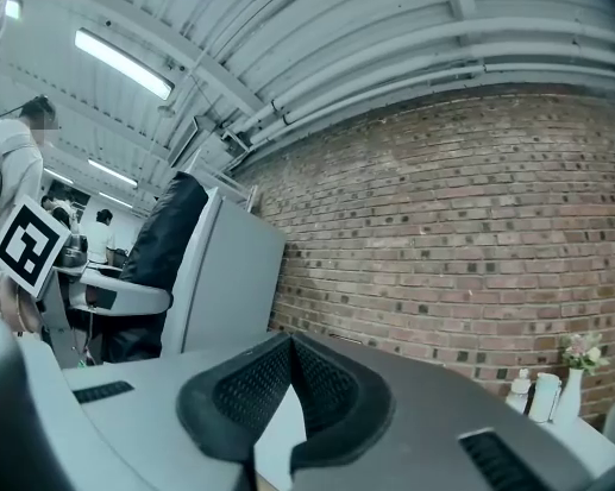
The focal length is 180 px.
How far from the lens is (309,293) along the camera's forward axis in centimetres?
102.8

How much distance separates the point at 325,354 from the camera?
0.08 m

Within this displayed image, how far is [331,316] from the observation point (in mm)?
903

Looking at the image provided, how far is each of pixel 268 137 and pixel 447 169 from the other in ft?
5.07

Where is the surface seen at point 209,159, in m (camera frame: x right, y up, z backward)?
(-1.345, 1.207, -2.161)

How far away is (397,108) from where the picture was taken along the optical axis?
1.08 m

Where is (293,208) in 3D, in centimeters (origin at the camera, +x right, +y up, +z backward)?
(-10.8, 28.2, -135.0)

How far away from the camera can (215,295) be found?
0.76 metres

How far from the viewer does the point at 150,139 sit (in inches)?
83.61

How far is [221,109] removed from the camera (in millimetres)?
1708

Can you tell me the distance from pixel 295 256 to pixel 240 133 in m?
1.56

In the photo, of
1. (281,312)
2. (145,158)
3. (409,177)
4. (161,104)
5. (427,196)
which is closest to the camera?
(427,196)

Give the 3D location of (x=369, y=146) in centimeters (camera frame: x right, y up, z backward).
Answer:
(42.9, 67.2, -111.7)

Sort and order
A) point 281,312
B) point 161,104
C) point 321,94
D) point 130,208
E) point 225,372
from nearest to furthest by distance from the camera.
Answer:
point 225,372 → point 281,312 → point 321,94 → point 161,104 → point 130,208

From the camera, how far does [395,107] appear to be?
109.4cm

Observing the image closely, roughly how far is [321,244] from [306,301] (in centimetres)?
35.3

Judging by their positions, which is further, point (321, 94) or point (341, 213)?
point (321, 94)

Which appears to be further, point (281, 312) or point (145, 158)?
point (145, 158)

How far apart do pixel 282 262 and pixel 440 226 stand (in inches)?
37.65

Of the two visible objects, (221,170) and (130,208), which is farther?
(130,208)

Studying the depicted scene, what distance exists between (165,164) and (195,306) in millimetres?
3680

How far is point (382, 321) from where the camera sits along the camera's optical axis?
2.487 feet

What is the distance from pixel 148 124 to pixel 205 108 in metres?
1.19
